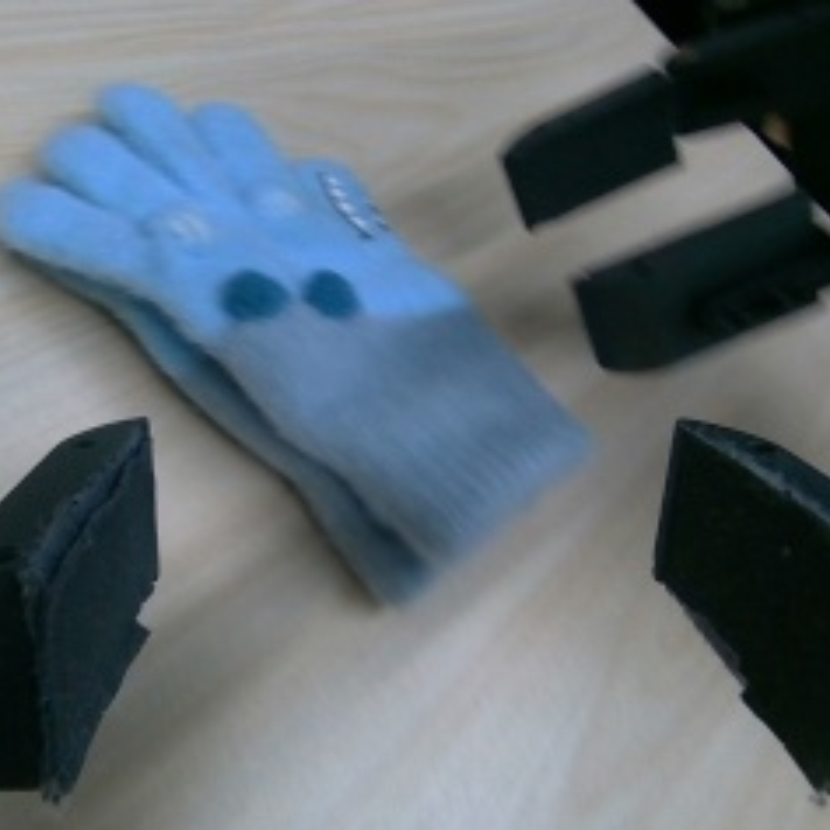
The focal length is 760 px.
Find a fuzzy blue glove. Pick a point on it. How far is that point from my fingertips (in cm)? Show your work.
Where the fingertips would meet: at (408, 471), depth ≈ 11.4 cm
Fuzzy blue glove: at (330, 348), depth ≈ 15.7 cm
Ahead = object depth - fingertip depth = 15.7 - 11.4 = 4.3 cm
Right of the fingertips ≈ -1.2 cm
Down from the fingertips ≈ -2.2 cm
Straight-line distance = √(ahead² + right² + down²) = √(4.3² + (-1.2)² + (-2.2)²) = 5.0 cm
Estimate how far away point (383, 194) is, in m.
0.228
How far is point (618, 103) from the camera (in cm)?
17.1
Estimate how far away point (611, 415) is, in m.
0.227
